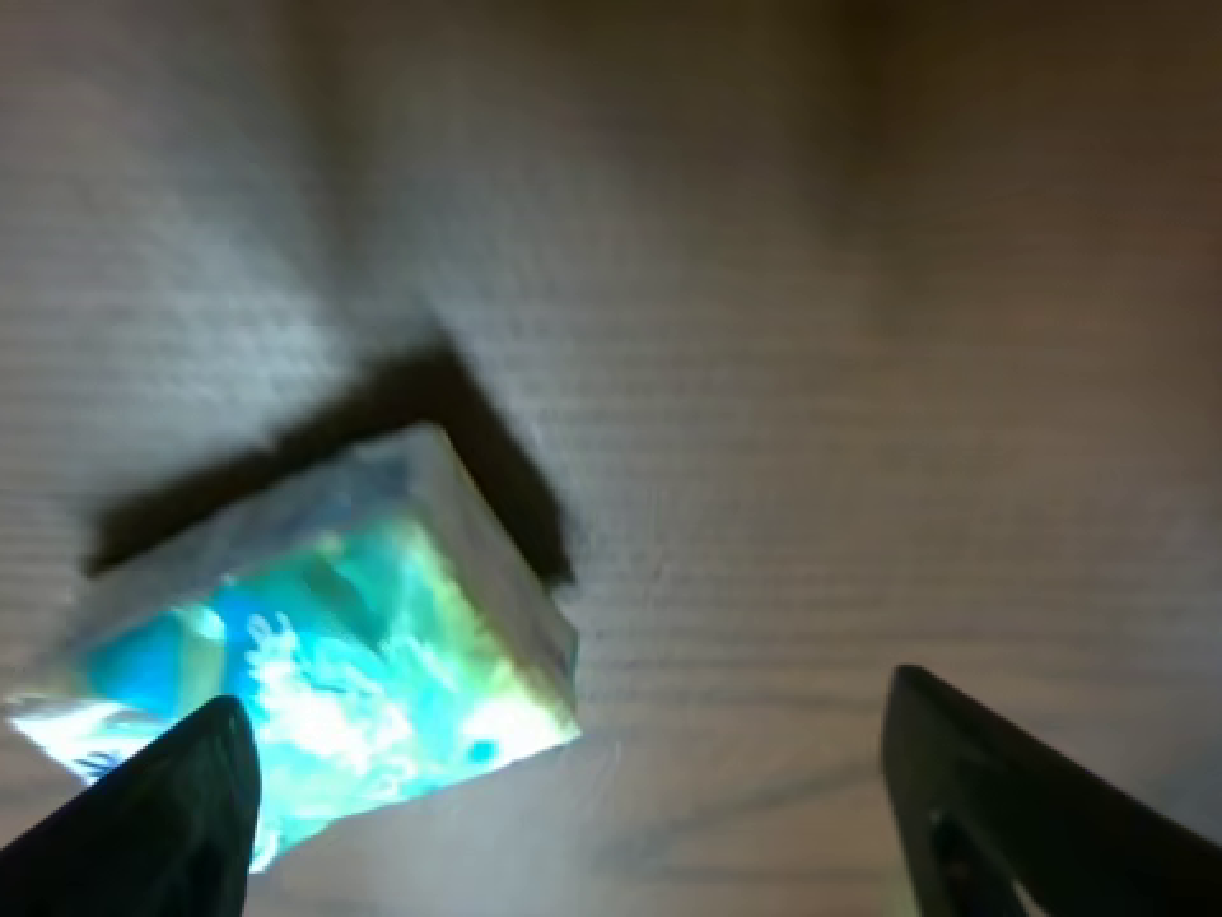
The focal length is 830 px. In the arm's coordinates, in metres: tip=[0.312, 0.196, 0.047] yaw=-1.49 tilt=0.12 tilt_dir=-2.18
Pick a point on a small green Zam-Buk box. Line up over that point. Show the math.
Small green Zam-Buk box: pixel (347, 607)
Where the gripper would land: (517, 496)
Error right in the picture ~ -0.025 m
Error up in the picture ~ 0.001 m
Picture right, in the arm's axes = (cos(yaw), sin(yaw)) = (cos(-1.49), sin(-1.49)) = (0.081, -0.997)
Picture up, in the arm's axes = (-sin(yaw), cos(yaw)) = (0.997, 0.081)
Move = error right * picture right + error up * picture up = -0.025 * (0.081, -0.997) + 0.001 * (0.997, 0.081) = (-0.001, 0.025) m
New position = tip + move = (0.312, 0.196) + (-0.001, 0.025) = (0.311, 0.221) m
Length of the move = sqrt((-0.001)**2 + 0.025**2) = 0.025 m
Already lined up (within 0.02 m)? 0.025 >= 0.02, so no
